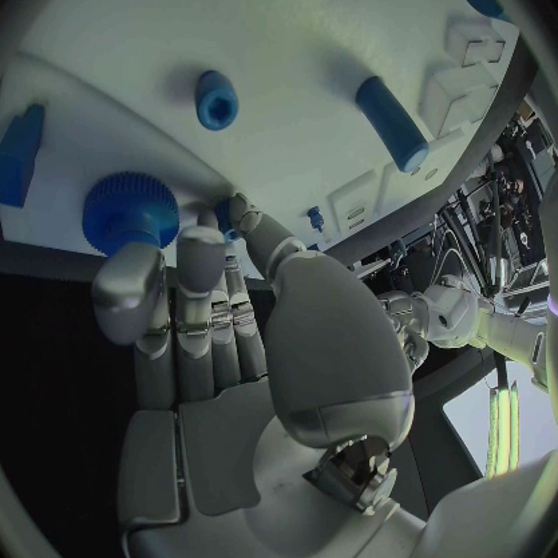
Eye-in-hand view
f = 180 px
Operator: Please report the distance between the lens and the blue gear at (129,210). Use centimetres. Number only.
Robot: 7.0
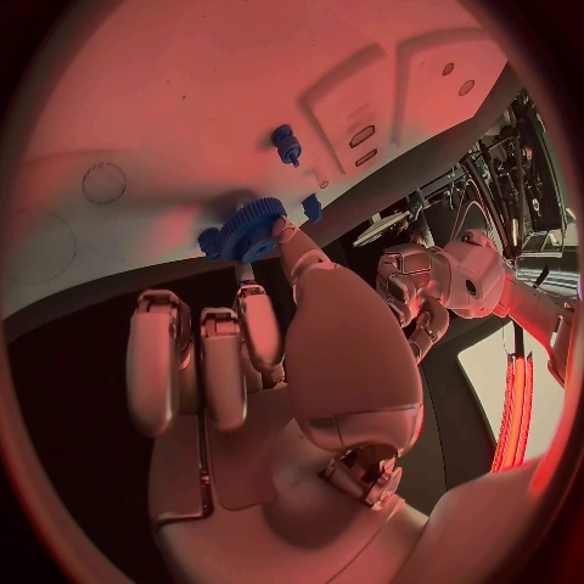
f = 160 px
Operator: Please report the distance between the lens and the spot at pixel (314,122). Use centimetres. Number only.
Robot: 8.2
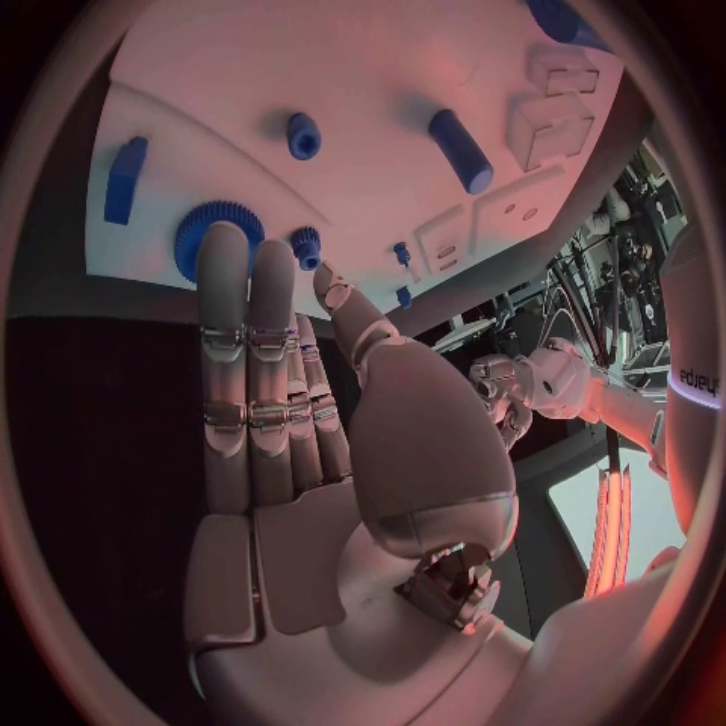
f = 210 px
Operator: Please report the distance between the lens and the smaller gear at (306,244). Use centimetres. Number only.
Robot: 13.2
